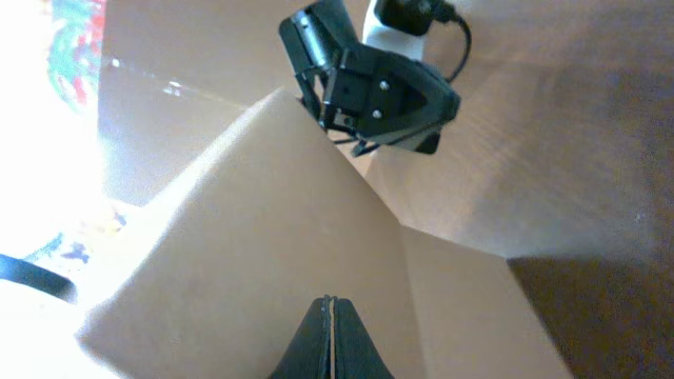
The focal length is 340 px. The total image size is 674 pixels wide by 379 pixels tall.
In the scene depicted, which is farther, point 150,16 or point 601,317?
point 150,16

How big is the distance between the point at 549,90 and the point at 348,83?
176 millimetres

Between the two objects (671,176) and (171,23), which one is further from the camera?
(171,23)

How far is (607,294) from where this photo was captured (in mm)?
190

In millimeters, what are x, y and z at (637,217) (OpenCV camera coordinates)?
(167, 16, 186)

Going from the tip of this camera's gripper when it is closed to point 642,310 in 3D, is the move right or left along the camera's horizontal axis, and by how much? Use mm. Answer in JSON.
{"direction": "right", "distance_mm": 155}

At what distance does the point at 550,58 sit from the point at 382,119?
179 mm

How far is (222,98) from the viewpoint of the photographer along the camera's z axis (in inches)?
35.72

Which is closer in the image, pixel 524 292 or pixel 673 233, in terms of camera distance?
pixel 673 233

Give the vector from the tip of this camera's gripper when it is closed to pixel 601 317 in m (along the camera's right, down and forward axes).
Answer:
(0.149, 0.037, 0.094)

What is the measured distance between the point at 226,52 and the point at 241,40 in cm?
4.8

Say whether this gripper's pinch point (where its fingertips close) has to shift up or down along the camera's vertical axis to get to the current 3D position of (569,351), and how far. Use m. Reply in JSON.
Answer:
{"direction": "down", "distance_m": 0.062}

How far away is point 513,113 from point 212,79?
77.2 cm

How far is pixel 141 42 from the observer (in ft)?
2.79

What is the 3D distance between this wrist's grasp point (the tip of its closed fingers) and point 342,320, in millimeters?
19

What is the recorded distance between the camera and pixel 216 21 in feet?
2.74

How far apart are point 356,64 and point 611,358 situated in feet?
0.77

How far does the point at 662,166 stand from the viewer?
0.18m

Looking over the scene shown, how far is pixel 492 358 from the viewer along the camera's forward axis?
18.9cm

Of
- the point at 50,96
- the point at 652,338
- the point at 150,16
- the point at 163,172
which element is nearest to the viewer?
the point at 652,338

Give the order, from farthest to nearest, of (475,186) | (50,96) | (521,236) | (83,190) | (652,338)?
(83,190) > (50,96) > (475,186) > (521,236) > (652,338)

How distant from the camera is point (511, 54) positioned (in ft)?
1.21

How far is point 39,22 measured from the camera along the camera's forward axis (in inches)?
84.61

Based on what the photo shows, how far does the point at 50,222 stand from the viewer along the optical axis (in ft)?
8.84

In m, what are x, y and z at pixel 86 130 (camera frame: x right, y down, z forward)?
(-1.767, -0.417, 2.421)

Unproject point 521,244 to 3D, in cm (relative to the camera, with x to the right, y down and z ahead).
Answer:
(14.8, 4.4, 26.7)

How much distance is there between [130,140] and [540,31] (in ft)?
3.23
